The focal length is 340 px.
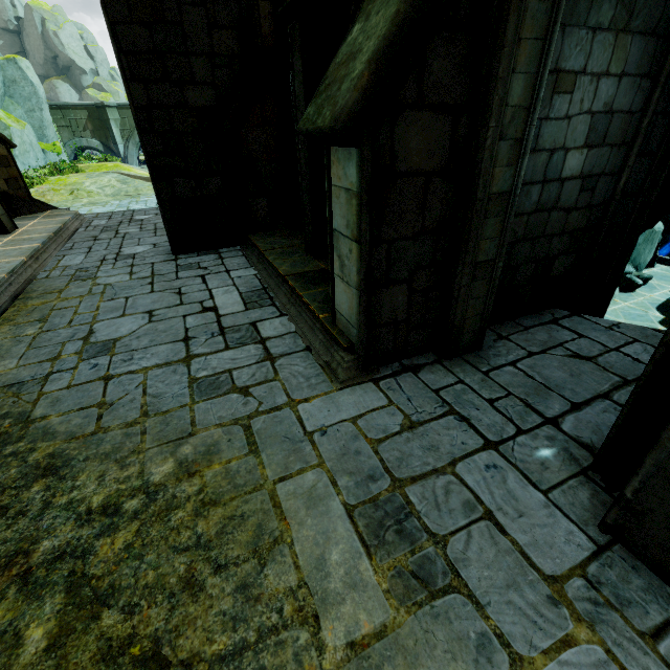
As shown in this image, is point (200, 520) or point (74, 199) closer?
point (200, 520)

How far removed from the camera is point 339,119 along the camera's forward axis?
8.11 ft

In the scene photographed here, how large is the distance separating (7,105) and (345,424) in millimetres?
27483

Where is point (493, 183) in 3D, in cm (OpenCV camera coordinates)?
(147, -140, 310)

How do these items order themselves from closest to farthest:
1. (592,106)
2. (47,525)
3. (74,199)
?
(47,525), (592,106), (74,199)

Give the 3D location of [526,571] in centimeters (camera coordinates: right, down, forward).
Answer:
(121, 149, 212)

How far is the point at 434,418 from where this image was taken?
3.25 meters

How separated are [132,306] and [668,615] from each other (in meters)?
6.78

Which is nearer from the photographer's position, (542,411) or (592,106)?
(542,411)

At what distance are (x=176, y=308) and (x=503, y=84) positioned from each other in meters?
5.09

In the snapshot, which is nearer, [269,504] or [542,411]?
[269,504]

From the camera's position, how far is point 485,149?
2.90 m

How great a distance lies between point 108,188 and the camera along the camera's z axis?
54.7 ft

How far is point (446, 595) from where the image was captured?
79.4 inches

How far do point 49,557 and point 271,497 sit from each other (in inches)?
59.0

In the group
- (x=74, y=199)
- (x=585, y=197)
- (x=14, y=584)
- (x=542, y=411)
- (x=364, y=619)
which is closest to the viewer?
(x=364, y=619)

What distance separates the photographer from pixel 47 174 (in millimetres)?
17578

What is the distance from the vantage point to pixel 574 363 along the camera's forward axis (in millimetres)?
3924

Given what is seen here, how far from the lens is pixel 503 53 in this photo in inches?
101

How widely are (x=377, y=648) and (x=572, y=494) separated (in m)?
1.80

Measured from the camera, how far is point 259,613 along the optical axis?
1.96m

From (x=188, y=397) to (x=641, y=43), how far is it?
238 inches

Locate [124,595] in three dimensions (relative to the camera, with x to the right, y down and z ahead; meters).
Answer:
(-1.31, 1.61, 2.08)
